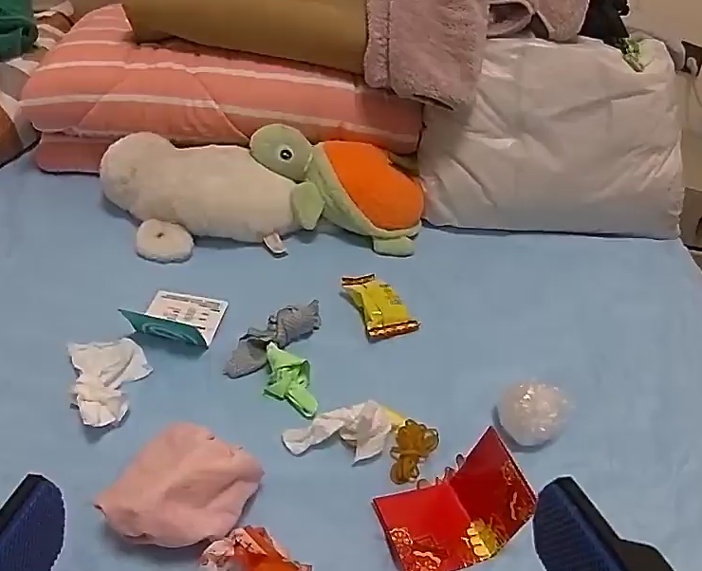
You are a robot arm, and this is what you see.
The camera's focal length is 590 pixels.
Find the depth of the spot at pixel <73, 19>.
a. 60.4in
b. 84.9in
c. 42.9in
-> c
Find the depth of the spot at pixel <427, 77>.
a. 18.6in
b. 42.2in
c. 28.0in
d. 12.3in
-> c
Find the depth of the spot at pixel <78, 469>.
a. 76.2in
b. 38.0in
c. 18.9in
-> c
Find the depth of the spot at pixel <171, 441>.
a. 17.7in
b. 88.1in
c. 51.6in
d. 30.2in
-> a
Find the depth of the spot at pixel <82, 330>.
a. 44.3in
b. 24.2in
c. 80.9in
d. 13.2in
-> b
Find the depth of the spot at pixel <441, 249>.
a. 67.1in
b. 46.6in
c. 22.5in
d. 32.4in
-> d
